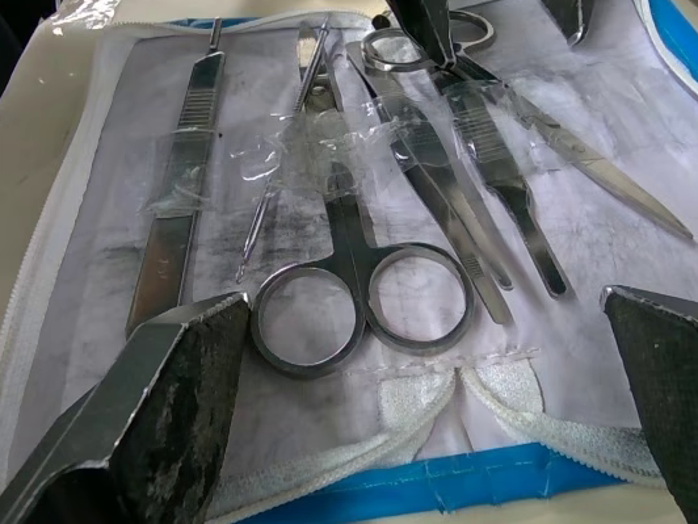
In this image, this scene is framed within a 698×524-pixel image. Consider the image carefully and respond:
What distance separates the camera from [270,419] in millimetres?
95

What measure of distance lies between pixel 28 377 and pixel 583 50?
168 millimetres

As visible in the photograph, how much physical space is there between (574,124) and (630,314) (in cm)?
6.3

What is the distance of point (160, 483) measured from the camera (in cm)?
6.2

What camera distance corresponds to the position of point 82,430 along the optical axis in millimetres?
58

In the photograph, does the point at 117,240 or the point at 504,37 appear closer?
the point at 117,240

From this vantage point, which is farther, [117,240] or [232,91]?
[232,91]

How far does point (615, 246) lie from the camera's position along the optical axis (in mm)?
108

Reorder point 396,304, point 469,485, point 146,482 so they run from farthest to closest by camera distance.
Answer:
1. point 396,304
2. point 469,485
3. point 146,482

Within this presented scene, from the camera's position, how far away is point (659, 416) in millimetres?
82

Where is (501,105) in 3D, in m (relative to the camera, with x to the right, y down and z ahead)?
(0.042, -0.043, 0.141)

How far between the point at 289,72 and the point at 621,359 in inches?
4.81

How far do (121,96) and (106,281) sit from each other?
0.069 meters

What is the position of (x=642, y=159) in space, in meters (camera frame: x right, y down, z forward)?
(0.072, -0.025, 0.123)

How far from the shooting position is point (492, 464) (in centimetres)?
8.5

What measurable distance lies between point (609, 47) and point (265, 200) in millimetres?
116

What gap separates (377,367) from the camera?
9.9 cm

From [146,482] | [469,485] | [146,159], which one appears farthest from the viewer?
[146,159]

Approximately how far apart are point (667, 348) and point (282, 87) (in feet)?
0.402

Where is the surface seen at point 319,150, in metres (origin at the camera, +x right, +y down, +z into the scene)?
(-0.008, -0.029, 0.134)

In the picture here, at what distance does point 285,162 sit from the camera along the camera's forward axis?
13.2 centimetres

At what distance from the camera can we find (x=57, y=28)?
199 millimetres

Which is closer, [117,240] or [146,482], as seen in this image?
[146,482]
